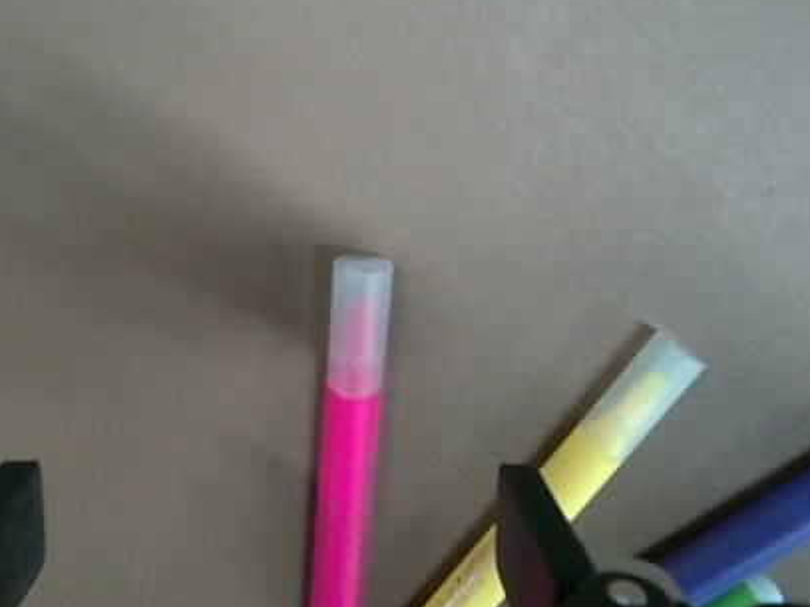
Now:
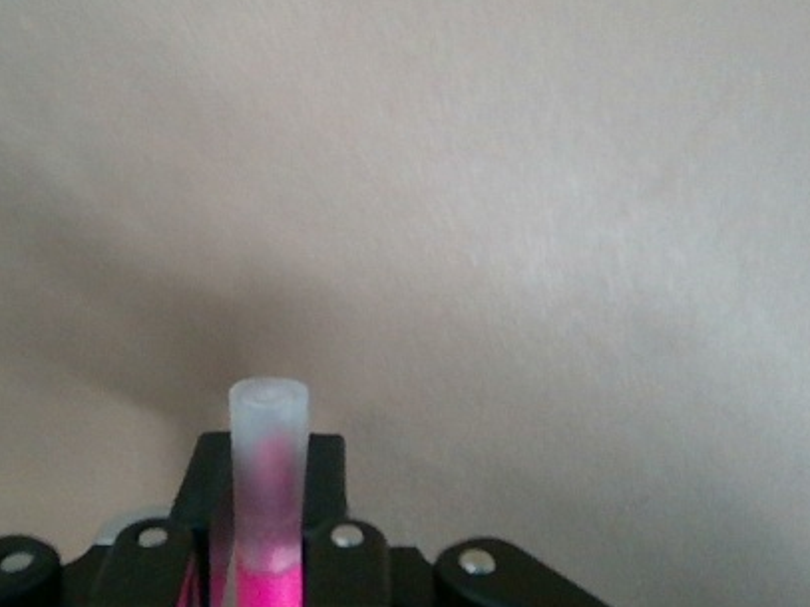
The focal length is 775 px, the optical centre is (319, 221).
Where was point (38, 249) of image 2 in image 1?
out of view
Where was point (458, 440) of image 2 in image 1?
[577, 128]
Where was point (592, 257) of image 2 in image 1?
out of view
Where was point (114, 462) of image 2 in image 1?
[227, 172]
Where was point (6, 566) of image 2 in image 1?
on the gripper
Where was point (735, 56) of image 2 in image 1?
out of view
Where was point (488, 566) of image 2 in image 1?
on the gripper
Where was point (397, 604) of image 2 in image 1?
on the gripper
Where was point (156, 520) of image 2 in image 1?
on the gripper
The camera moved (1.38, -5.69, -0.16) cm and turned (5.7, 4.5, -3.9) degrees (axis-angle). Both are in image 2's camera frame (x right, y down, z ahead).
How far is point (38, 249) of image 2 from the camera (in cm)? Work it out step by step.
Same point in image 1: out of view, so can't triangulate
Depth ≈ 18.6 cm
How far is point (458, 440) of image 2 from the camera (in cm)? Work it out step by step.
Same point in image 1: (577, 128)
Lens distortion: small
With the camera's turn undone = (577, 128) rotated by (-5.7, -4.5, 3.9) degrees = (513, 222)
Parallax in y = 222 − 440 = -218 px
Pixels from centre = 222 − 221 = 1 px
Depth = (focal length × move down − pixels from centre × move ahead) ÷ parallax = (775 × (-5.69) − 1 × (-0.16)) ÷ (-218) = (-4409.75 − (-0.16)) ÷ (-218) = -4409.59 ÷ (-218) = 20.2 cm
